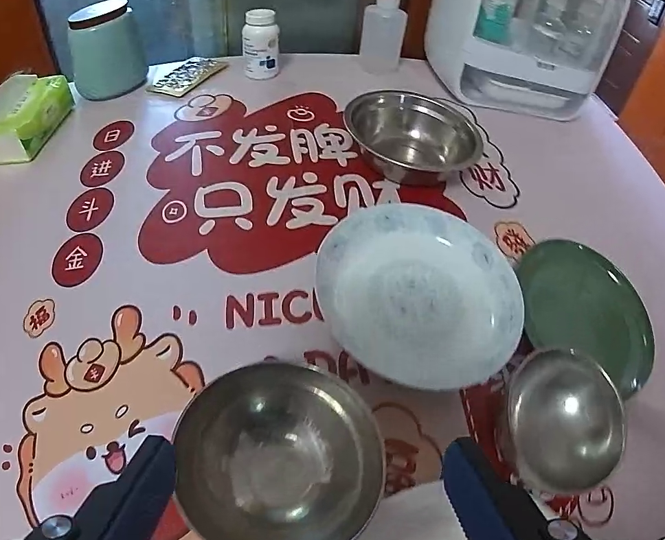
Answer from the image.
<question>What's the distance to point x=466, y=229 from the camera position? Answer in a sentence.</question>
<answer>Relative to the camera, point x=466, y=229 sits at a depth of 378 millimetres.</answer>
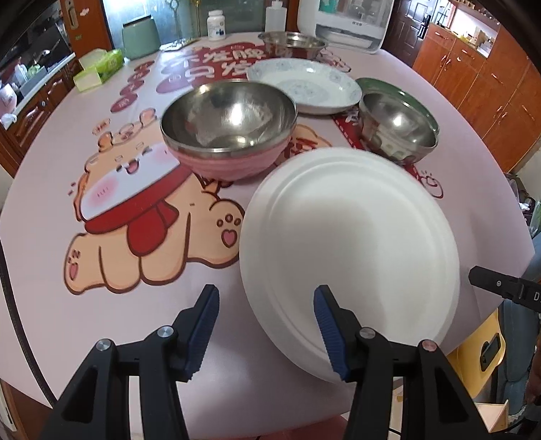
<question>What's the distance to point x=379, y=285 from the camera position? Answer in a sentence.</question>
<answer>Relative to the camera, point x=379, y=285 sits at a depth of 170 millimetres.</answer>
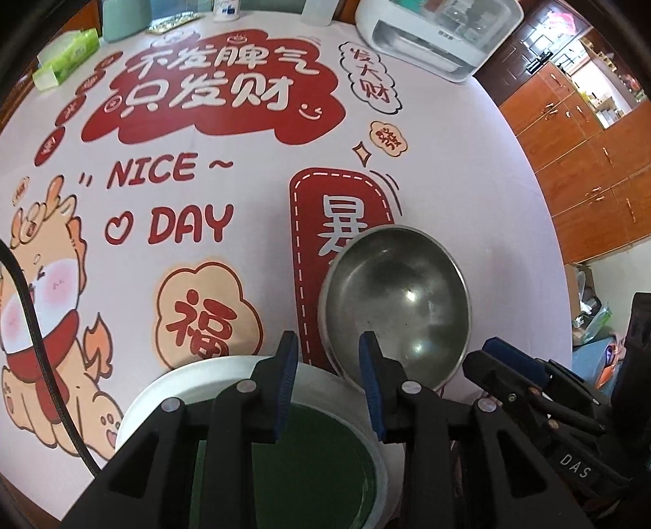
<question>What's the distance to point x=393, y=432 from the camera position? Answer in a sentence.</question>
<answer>Relative to the camera, point x=393, y=432 sits at a depth of 63 millimetres.</answer>
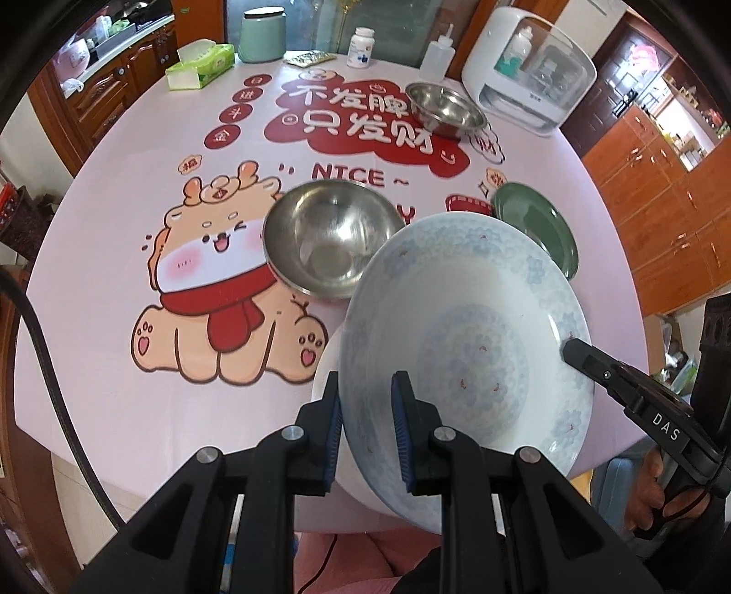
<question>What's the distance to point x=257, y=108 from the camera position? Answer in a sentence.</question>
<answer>Relative to the camera, point x=257, y=108 sits at a depth of 352 millimetres.</answer>
